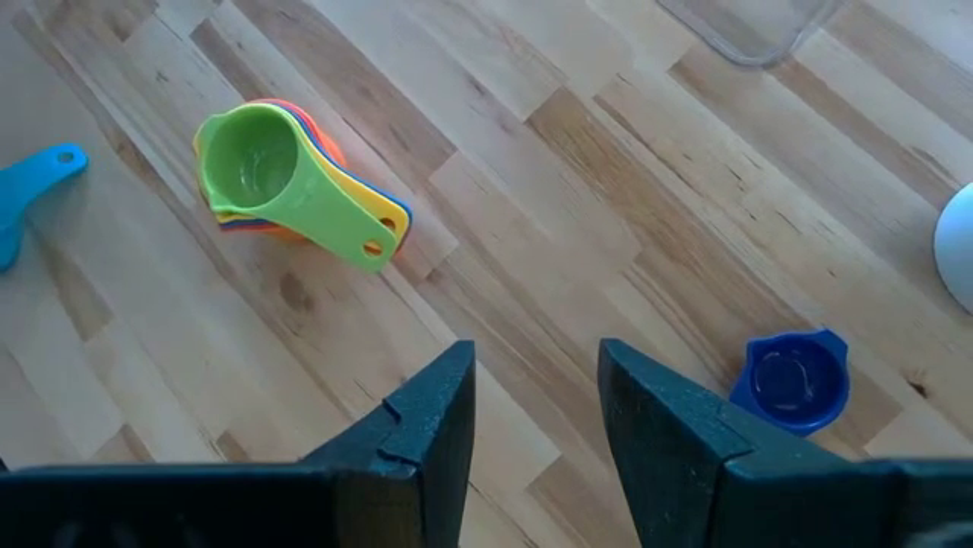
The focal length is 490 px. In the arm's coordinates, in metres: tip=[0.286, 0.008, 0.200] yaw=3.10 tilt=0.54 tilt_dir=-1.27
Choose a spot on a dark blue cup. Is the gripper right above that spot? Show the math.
Dark blue cup: at (794, 378)
Going straight down, the gripper lands at: (576, 351)
Error right in the picture ≈ 0.127 m
Error up in the picture ≈ -0.015 m
Picture right, in the arm's axes = (cos(yaw), sin(yaw)) = (cos(3.10), sin(3.10)) = (-0.999, 0.042)
Picture up, in the arm's axes = (-sin(yaw), cos(yaw)) = (-0.042, -0.999)
Move = error right × picture right + error up × picture up = 0.127 × (-0.999, 0.042) + (-0.015) × (-0.042, -0.999) = (-0.126, 0.020) m
Goal = tip + move = (0.286, 0.008) + (-0.126, 0.020) = (0.160, 0.028) m
Length of the move = √((-0.126)² + 0.020²) = 0.128 m
Lined up (within 0.02 m)? 0.128 ≥ 0.02, so no
